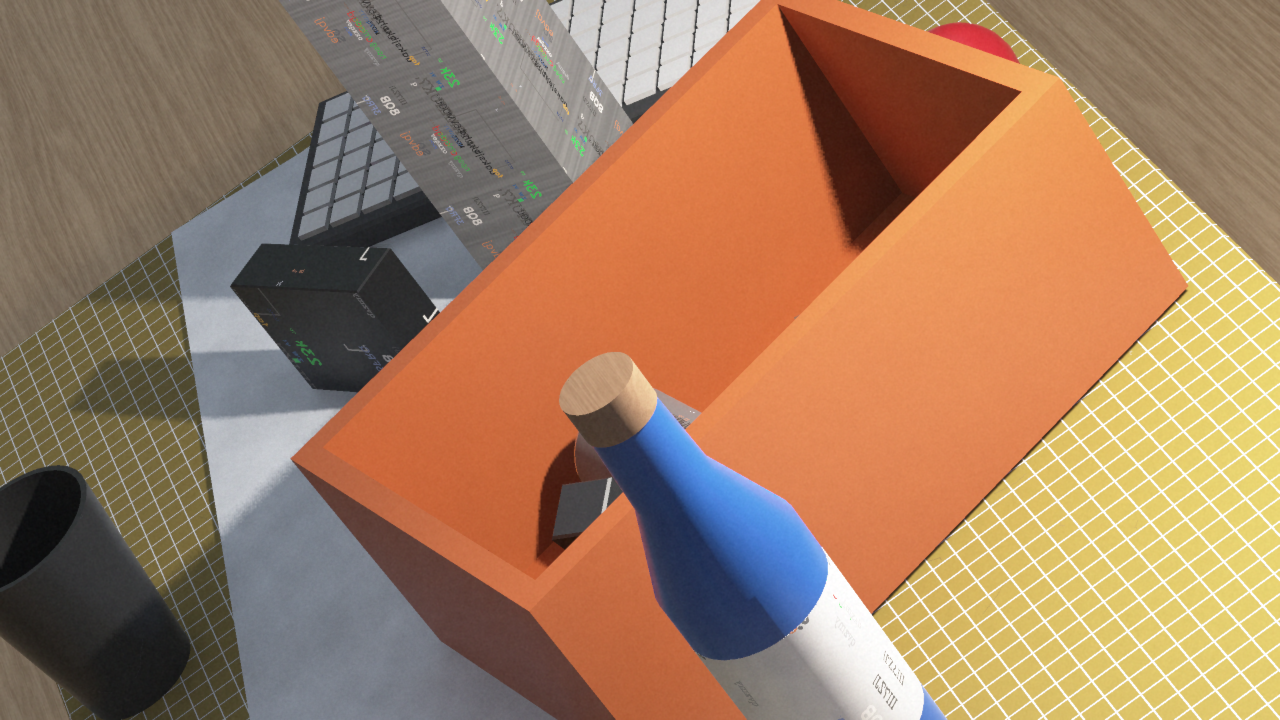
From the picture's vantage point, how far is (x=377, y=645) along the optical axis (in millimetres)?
1768

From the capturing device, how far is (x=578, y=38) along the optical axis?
2.014 metres

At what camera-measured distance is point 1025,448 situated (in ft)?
5.337

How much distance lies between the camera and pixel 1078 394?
5.361 ft

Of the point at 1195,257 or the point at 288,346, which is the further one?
the point at 288,346

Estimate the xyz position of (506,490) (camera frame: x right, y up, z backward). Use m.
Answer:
(-0.057, -0.056, -1.728)

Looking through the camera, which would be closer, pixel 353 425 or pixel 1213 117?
pixel 353 425

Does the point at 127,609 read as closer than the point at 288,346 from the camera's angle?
Yes

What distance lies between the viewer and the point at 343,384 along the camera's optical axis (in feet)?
6.305

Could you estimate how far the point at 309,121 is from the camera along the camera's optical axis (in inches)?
138.04

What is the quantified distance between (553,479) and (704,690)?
0.637 ft

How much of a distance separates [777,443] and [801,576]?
0.129m

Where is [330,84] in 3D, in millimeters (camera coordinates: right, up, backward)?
(-272, 243, -3534)

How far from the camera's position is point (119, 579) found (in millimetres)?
1800

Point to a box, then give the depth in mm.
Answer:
[334,309], 1865 mm

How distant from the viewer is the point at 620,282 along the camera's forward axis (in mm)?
1730

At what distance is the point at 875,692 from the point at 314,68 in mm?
2167

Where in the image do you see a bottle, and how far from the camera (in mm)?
(739, 567), 1426 mm

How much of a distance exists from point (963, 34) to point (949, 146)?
0.087m
